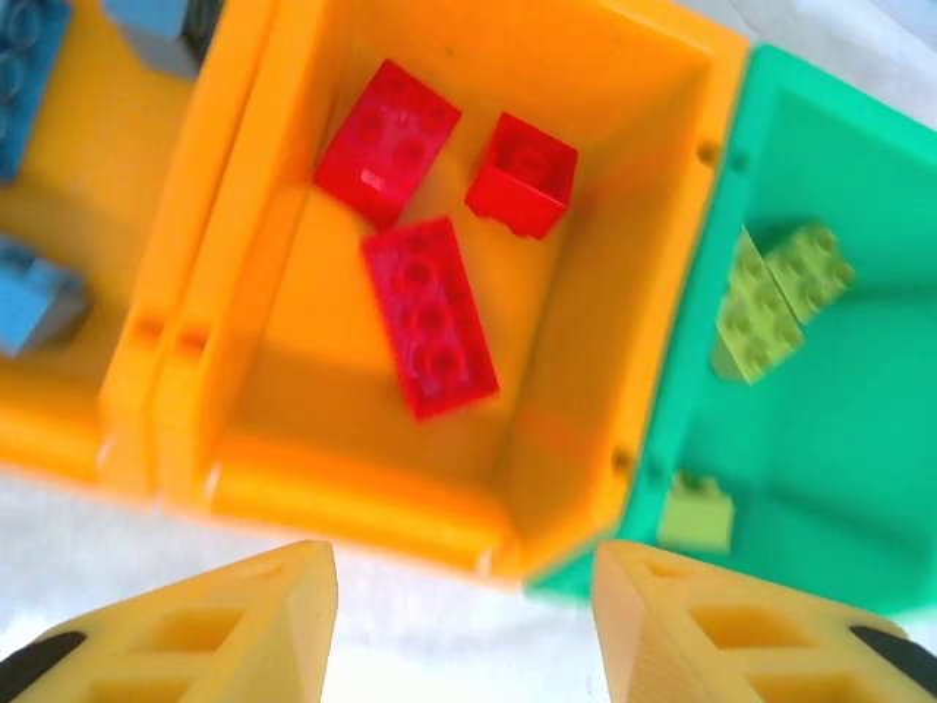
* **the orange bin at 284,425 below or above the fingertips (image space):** above
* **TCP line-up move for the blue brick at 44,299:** 119 millimetres left / 15 millimetres up
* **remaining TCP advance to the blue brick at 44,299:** 85 millimetres
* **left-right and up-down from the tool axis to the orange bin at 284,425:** 64 millimetres left / 41 millimetres down
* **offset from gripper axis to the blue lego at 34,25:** 132 millimetres left / 86 millimetres up
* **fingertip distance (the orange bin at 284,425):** 131 millimetres
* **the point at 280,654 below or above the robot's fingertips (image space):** below
